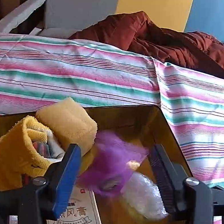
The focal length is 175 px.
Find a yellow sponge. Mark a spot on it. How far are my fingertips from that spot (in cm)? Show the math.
Where the fingertips would meet: pixel (114, 147), depth ≈ 13.1 cm
Yellow sponge: pixel (68, 124), depth ≈ 17.0 cm
Ahead = object depth - fingertip depth = 17.0 - 13.1 = 3.9 cm
Right of the fingertips ≈ -4.7 cm
Down from the fingertips ≈ -1.1 cm
Distance = √(ahead² + right² + down²) = √(3.9² + (-4.7)² + (-1.1)²) = 6.2 cm
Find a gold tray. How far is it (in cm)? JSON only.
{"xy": [130, 112], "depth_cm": 23.9}
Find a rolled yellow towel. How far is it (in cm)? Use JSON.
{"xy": [19, 150], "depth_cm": 12.4}
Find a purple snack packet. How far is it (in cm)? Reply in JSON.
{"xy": [113, 169], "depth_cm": 17.3}
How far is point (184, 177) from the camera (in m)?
0.080
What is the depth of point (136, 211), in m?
0.187
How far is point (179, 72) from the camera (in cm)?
40.0
